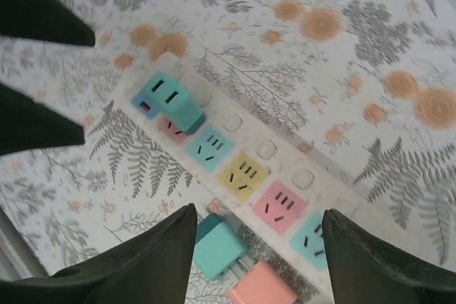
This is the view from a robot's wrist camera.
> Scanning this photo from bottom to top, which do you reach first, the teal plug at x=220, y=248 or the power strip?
The teal plug.
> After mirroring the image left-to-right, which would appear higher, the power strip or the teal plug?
The power strip.
